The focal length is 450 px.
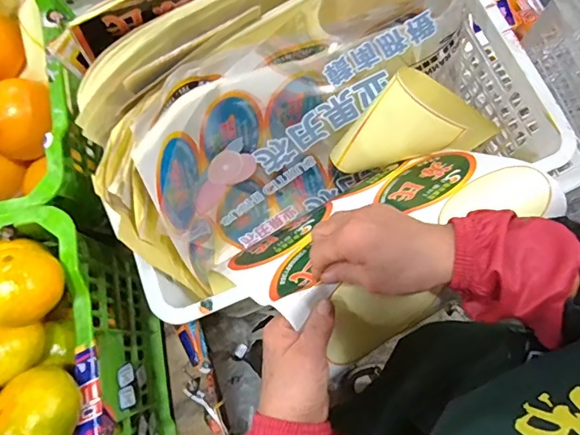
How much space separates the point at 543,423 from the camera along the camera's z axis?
0.843 feet

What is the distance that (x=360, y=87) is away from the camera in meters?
0.568

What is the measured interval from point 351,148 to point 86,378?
373 millimetres

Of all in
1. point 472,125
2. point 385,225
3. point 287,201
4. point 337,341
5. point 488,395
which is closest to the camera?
point 488,395

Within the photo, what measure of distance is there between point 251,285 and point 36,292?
0.601 ft

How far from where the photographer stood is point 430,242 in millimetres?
347

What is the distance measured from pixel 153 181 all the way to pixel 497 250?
1.063 ft

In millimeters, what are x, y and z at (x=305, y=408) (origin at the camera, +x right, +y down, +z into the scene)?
(14, 146, 363)

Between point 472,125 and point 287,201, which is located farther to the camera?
point 287,201

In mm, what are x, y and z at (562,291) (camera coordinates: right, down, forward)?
(191, 51, 311)

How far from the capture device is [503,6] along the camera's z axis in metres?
1.395

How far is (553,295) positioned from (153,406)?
0.475 metres

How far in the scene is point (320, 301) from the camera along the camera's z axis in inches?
15.82

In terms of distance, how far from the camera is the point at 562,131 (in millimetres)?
464

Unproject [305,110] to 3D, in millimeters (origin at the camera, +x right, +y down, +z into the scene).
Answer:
(22, -144, 596)

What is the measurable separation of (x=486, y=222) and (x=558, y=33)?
775mm

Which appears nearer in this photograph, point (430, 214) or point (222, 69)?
point (430, 214)

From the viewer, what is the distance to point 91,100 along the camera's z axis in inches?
18.01

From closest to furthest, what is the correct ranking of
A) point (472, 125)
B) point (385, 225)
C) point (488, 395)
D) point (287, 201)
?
point (488, 395), point (385, 225), point (472, 125), point (287, 201)

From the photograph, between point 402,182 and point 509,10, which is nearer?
point 402,182

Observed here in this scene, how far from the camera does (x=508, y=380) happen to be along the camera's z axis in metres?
0.323

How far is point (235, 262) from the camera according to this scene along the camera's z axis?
0.511 metres

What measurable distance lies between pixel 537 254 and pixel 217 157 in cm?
38.6
